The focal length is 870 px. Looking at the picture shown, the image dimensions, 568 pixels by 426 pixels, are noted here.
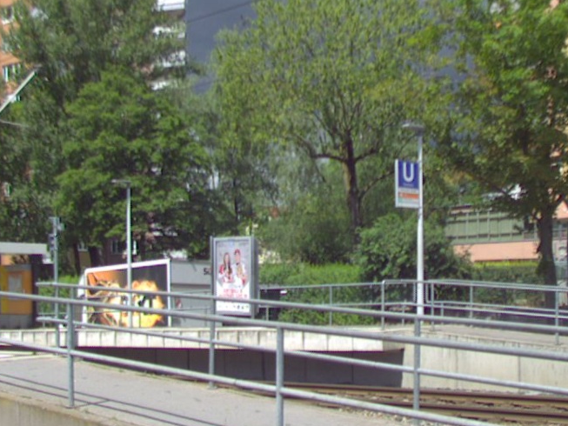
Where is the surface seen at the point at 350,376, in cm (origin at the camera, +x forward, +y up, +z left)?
(1696, -315, -129)

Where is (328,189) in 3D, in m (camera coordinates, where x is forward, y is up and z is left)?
(44.53, 1.15, -2.20)

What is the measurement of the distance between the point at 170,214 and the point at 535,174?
30.0 metres

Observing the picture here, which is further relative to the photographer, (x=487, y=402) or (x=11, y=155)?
(x=11, y=155)

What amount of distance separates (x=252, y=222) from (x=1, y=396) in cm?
5913

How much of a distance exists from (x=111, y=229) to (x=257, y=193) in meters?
14.4

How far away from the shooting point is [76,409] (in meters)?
7.10

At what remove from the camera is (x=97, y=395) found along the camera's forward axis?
26.0 ft

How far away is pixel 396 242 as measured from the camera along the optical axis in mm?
28818

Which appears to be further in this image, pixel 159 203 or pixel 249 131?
pixel 159 203

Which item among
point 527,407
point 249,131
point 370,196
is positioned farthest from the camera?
point 370,196

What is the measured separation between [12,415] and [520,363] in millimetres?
9567

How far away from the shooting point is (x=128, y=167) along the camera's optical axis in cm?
5305

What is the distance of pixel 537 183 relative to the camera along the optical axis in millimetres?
23792

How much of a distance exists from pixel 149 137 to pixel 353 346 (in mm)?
36390

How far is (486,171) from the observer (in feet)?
82.7

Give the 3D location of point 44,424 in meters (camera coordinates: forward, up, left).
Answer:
(7.20, -1.74, 2.04)

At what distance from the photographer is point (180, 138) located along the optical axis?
49669 mm

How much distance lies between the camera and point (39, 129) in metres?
55.1

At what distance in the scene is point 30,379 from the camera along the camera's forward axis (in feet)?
28.5

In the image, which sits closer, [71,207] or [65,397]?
[65,397]

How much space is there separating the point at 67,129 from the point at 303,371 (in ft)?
133

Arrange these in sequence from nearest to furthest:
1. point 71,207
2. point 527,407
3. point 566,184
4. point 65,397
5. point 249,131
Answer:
point 65,397
point 527,407
point 566,184
point 249,131
point 71,207
